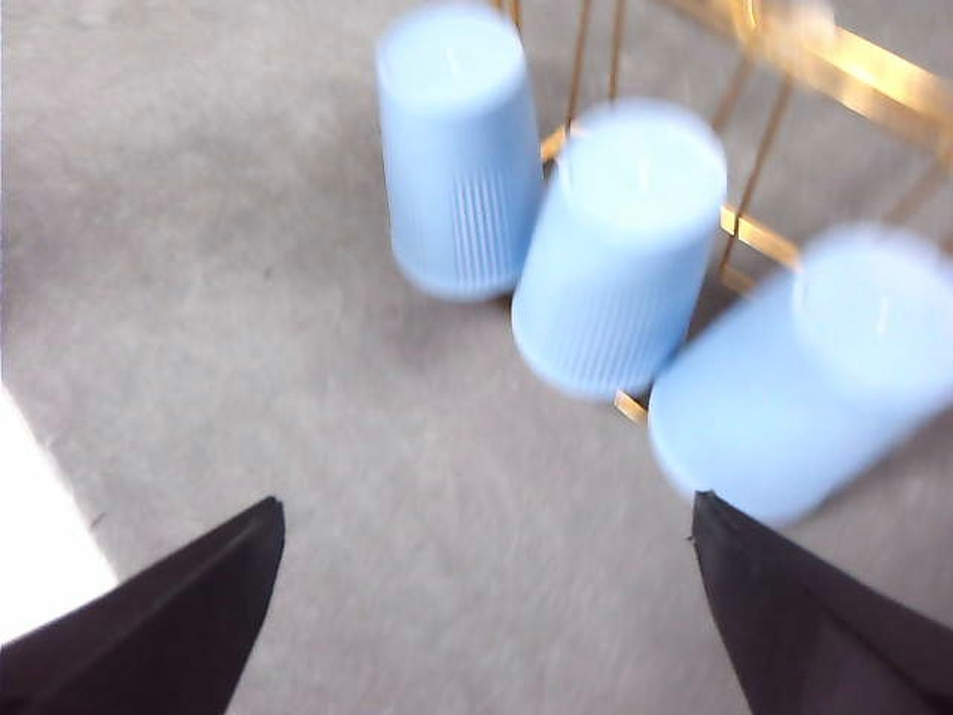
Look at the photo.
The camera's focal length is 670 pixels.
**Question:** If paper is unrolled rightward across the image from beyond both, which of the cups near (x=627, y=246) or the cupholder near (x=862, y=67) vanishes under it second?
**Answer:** The cupholder.

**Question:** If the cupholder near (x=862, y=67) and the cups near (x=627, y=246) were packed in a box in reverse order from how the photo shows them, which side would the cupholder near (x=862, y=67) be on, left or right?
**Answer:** Left.

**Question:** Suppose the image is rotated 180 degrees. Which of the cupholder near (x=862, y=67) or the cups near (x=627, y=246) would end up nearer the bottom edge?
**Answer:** The cupholder.

